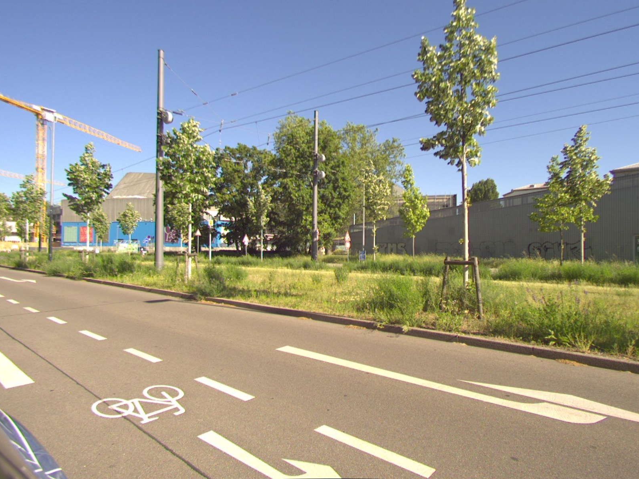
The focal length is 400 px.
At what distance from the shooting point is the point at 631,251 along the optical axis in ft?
96.2

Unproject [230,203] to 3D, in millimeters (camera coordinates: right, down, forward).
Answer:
(-12078, -4742, 54758)

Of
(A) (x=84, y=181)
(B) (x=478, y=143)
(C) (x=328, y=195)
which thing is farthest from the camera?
(C) (x=328, y=195)

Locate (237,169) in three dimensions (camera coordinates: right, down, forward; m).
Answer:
(-10.87, -9.13, 53.82)

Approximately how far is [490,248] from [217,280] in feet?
104

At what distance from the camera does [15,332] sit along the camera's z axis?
23.8ft

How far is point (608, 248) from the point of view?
3037 centimetres

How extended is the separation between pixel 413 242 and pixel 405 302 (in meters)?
37.2

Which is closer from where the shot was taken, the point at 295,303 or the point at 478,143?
the point at 478,143

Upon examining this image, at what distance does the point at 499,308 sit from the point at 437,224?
35715mm

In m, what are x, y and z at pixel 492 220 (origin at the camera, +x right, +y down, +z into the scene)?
(16.52, -1.73, 37.24)

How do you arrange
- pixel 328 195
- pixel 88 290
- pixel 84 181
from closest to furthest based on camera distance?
pixel 88 290
pixel 84 181
pixel 328 195

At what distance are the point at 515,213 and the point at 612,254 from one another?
320 inches

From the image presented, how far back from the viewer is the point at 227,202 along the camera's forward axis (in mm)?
53778

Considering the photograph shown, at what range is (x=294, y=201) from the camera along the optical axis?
48332 mm

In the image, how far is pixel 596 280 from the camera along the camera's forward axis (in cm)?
1337

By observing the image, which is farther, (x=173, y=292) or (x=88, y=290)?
(x=88, y=290)

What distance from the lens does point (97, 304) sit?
1032 cm

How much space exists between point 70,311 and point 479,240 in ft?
117

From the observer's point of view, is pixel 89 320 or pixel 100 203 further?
pixel 100 203

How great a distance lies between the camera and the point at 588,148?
15.4 metres

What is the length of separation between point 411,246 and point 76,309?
37.8 m

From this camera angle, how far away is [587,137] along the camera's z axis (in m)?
15.2
